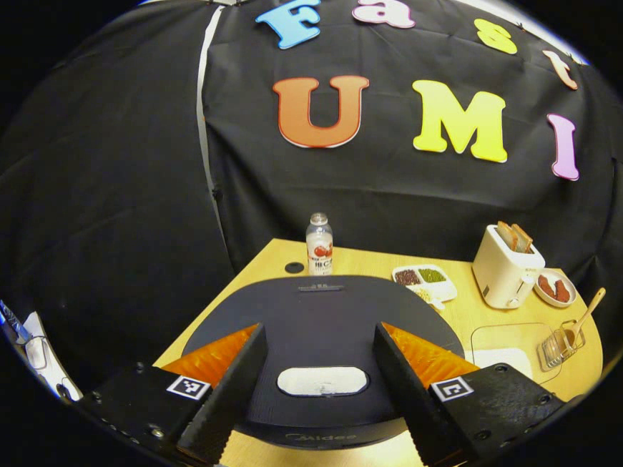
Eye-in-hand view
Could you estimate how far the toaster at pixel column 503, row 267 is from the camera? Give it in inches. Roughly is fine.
14 inches
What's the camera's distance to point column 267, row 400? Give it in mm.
94 millimetres
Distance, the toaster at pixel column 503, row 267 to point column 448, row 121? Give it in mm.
508 millimetres
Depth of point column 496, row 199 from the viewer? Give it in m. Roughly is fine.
0.56 metres
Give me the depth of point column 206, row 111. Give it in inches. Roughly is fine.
27 inches
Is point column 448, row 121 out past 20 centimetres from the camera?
Yes
